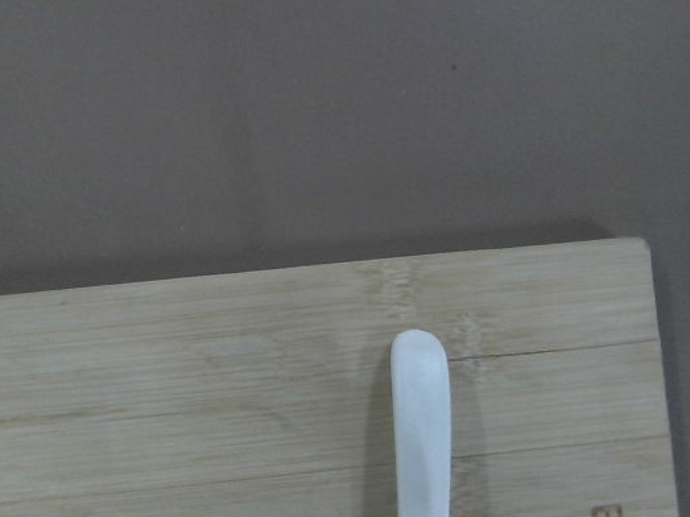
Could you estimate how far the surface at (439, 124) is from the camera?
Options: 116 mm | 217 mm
217 mm
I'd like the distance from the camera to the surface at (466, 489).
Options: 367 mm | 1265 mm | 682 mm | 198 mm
198 mm
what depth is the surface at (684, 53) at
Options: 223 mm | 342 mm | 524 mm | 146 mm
223 mm
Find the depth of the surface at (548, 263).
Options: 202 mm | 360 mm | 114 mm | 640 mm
202 mm
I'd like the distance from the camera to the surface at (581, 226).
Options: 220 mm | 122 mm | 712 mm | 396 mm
220 mm
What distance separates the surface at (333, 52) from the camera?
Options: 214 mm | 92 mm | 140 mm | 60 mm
214 mm
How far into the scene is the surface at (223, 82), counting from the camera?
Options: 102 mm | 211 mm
211 mm
